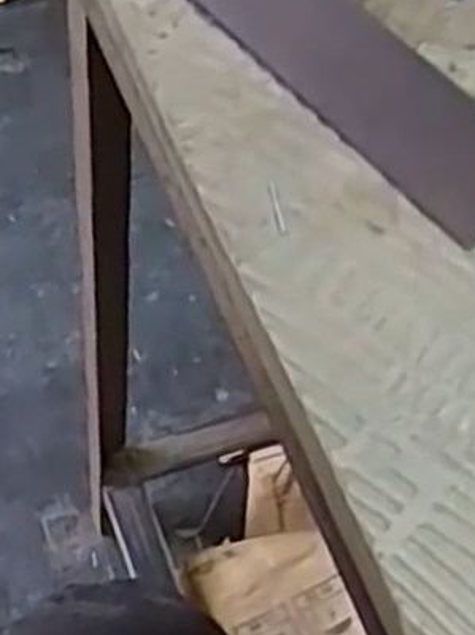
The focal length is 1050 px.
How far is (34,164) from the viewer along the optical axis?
1354mm

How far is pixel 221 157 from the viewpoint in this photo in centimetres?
34.8

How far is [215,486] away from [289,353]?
85.9 centimetres

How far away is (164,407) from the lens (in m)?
1.23

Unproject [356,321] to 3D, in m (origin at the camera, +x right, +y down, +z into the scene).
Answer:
(0.035, 0.001, 0.319)

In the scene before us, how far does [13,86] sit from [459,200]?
1220 mm

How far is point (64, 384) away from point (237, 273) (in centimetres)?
93.0

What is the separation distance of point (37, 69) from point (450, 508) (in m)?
1.29

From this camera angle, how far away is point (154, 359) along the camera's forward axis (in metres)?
1.24

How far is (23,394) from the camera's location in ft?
3.93

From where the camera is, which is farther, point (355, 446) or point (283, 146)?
point (283, 146)

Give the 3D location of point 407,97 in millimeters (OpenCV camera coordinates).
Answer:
(56, -73, 352)

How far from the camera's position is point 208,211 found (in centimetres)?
33.5

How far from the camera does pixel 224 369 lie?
125.0 cm

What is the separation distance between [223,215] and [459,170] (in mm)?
78

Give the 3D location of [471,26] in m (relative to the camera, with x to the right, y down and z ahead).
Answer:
(0.087, -0.110, 0.398)

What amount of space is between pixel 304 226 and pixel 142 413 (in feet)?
2.97

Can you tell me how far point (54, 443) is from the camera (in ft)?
3.77

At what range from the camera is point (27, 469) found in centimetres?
114.3
